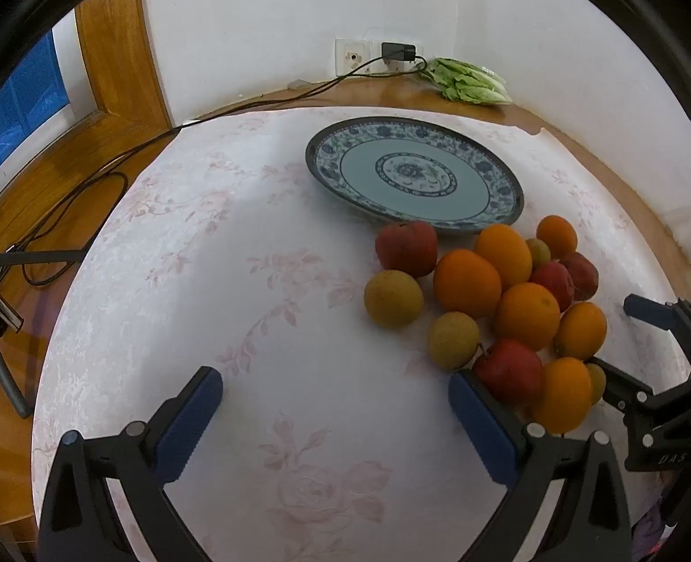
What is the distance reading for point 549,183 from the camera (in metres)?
0.233

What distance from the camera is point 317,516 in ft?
0.251

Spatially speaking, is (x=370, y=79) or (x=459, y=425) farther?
(x=370, y=79)

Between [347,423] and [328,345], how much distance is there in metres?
0.036

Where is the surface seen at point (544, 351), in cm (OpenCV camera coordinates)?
(11.1, 3.7, 11.9)

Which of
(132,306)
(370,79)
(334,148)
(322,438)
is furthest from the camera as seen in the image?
(370,79)

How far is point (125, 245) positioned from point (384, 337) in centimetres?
19.6

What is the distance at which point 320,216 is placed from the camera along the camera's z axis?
17.3cm

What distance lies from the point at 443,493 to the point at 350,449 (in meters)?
0.045

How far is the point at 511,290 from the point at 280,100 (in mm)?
414

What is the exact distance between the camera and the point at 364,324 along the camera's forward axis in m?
0.128

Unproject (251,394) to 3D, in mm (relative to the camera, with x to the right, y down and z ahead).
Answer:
(-40, 49, 106)

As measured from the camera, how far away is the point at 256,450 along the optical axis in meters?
0.092

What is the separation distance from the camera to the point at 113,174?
0.253m

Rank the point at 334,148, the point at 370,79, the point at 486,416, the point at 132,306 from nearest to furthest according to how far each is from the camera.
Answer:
the point at 486,416
the point at 132,306
the point at 334,148
the point at 370,79

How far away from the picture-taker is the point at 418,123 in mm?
245

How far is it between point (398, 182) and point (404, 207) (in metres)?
0.030

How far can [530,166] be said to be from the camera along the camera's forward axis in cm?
25.2

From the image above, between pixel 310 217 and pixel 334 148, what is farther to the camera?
pixel 334 148

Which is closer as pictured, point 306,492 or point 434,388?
point 306,492

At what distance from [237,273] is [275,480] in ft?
0.351

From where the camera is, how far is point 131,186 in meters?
0.227

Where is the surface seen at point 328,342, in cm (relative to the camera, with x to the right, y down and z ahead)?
(-0.8, 2.8, 12.2)
